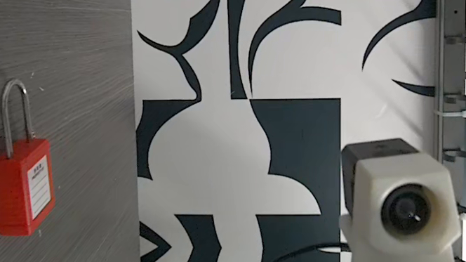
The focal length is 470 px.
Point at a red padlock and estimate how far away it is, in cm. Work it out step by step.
Location: (22, 173)
Endpoints: (12, 79), (27, 234)
Span in the image = sqrt((27 - 12)^2 + (234 - 79)^2) = 156 px
Actual span: about 9.4 cm
Distance from the camera = focal length * actual span / span in the image = 470 * 9.4 / 156 = 28.3 cm
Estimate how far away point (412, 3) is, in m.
0.68
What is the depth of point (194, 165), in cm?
71.2
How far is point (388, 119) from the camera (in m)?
0.69
